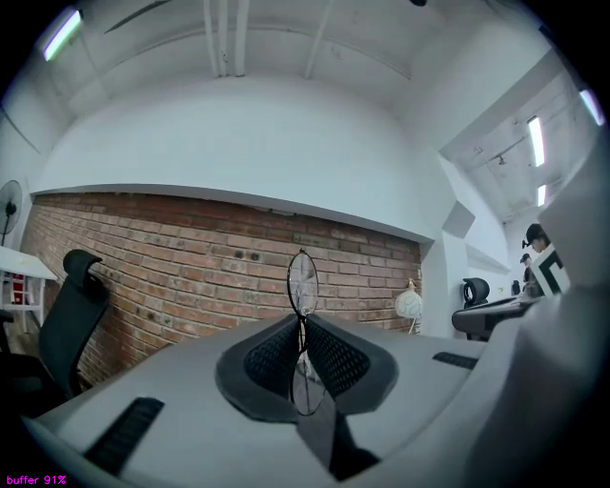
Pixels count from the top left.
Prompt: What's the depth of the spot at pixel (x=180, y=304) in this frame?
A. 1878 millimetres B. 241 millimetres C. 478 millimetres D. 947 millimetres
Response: C.

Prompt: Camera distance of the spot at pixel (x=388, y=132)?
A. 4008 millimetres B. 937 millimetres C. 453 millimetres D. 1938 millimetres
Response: B.

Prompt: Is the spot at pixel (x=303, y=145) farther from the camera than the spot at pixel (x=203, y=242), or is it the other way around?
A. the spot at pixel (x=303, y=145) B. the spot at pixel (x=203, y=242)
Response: A.

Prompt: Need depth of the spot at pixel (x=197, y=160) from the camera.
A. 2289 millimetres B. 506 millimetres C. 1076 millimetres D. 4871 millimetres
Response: B.

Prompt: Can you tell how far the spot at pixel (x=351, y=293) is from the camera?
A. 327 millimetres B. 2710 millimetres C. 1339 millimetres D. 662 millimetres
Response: D.

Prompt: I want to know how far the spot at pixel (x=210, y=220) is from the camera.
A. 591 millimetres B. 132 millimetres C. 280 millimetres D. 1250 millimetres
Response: A.

